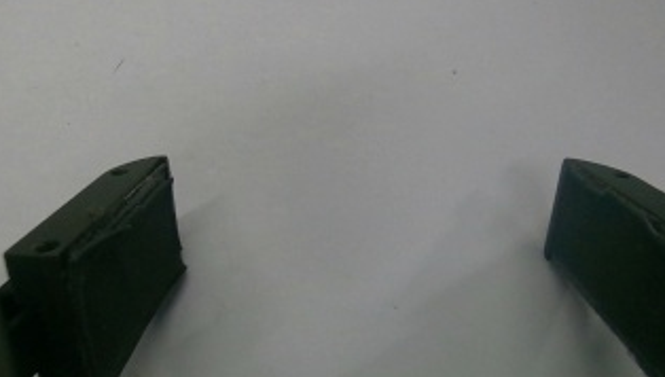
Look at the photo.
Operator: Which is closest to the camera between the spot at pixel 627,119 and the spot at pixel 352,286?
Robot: The spot at pixel 352,286.
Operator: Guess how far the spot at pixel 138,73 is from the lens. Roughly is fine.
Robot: 13 centimetres.
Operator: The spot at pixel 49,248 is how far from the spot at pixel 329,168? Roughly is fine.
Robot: 7 centimetres.
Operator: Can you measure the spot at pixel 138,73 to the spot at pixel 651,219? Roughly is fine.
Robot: 12 centimetres.
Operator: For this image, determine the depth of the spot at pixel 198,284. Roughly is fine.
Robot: 10 centimetres.
